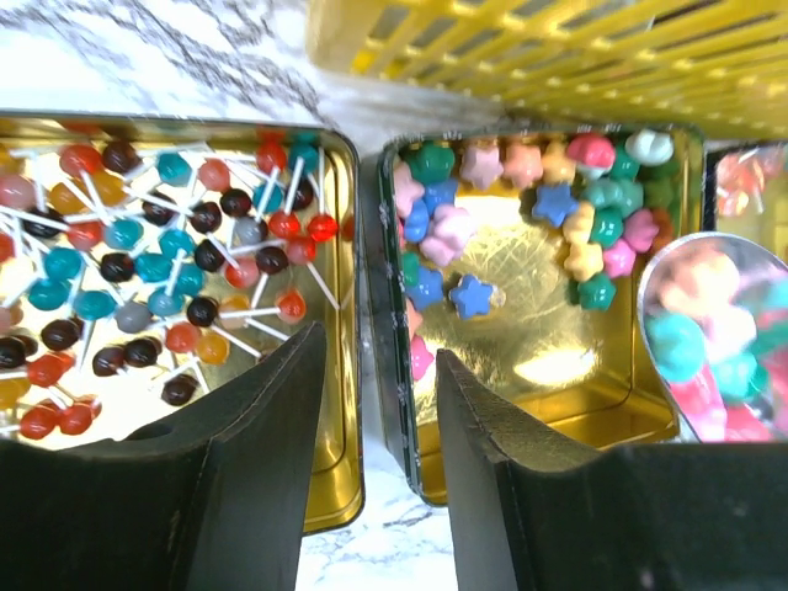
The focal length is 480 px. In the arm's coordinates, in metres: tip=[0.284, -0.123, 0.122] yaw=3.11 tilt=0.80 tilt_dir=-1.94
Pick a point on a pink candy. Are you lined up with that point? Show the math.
Pink candy: at (422, 357)
Going straight down, the gripper lands at: (319, 314)
Gap right in the picture ≈ 0.053 m
Gap up in the picture ≈ -0.024 m
Picture right, in the arm's axes = (cos(yaw), sin(yaw)) = (cos(3.11), sin(3.11)) = (-1.000, 0.032)
Picture up, in the arm's axes = (-sin(yaw), cos(yaw)) = (-0.032, -1.000)
Move = gap right × picture right + gap up × picture up = 0.053 × (-1.000, 0.032) + (-0.024) × (-0.032, -1.000) = (-0.052, 0.026) m
New position = tip + move = (0.284, -0.123) + (-0.052, 0.026) = (0.232, -0.097) m
Distance to move = √((-0.052)² + 0.026²) = 0.058 m
Lined up (within 0.02 m)? 0.058 ≥ 0.02, so no
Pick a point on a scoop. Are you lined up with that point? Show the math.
Scoop: at (712, 292)
Going straight down, the gripper lands at: (319, 314)
Gap right in the picture ≈ 0.105 m
Gap up in the picture ≈ 0.020 m
Picture right, in the arm's axes = (cos(yaw), sin(yaw)) = (cos(3.11), sin(3.11)) = (-1.000, 0.032)
Picture up, in the arm's axes = (-sin(yaw), cos(yaw)) = (-0.032, -1.000)
Move = gap right × picture right + gap up × picture up = 0.105 × (-1.000, 0.032) + 0.020 × (-0.032, -1.000) = (-0.106, -0.017) m
New position = tip + move = (0.284, -0.123) + (-0.106, -0.017) = (0.178, -0.140) m
Distance to move = √((-0.106)² + (-0.017)²) = 0.107 m
Lined up (within 0.02 m)? 0.107 ≥ 0.02, so no
